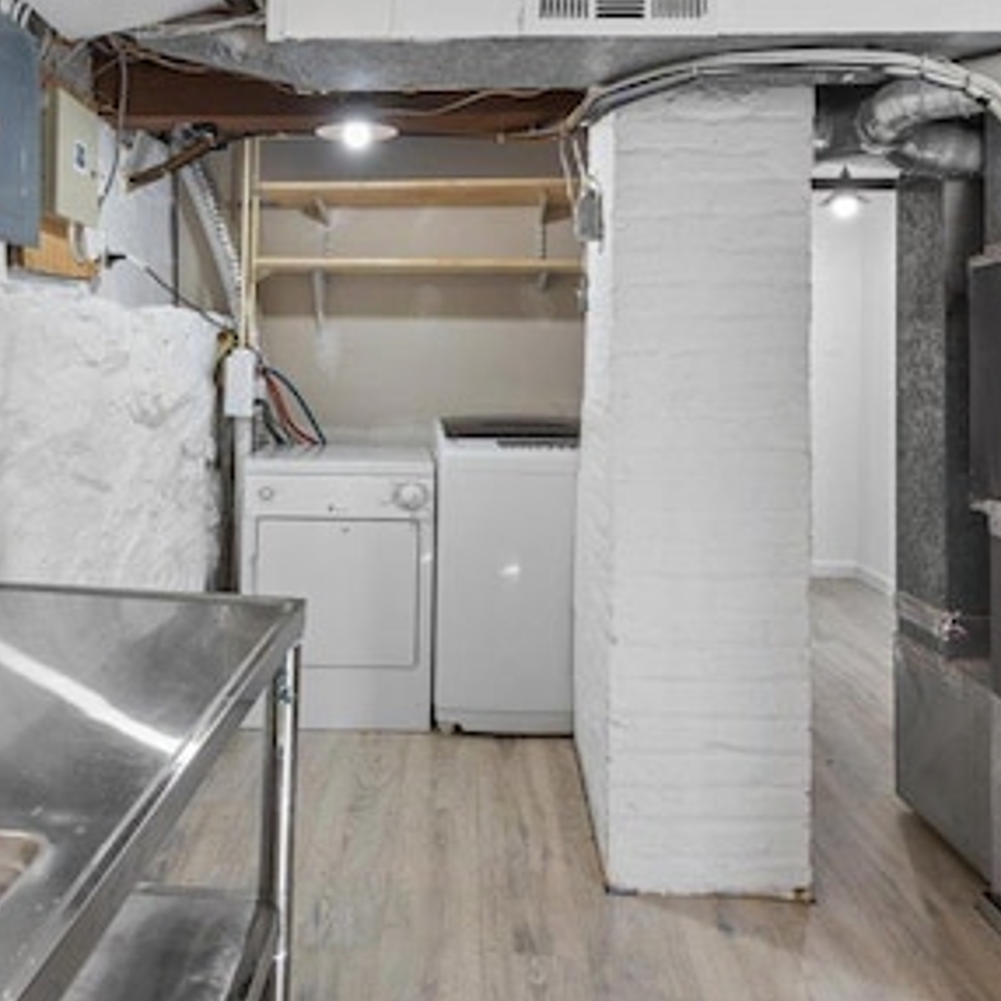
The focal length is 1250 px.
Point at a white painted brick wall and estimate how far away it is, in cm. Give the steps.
Position in the image: (701, 495)
Edges: (694, 887), (701, 89)
Size in the image = sqrt((701 - 694)^2 + (887 - 89)^2) = 798 px
Real size ≈ 184.2 cm
Distance = focal length * real size / size in the image = 1250 * 184.2 / 798 = 288.5 cm
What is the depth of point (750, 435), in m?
2.887
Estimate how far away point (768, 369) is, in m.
2.880
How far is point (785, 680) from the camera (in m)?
2.878
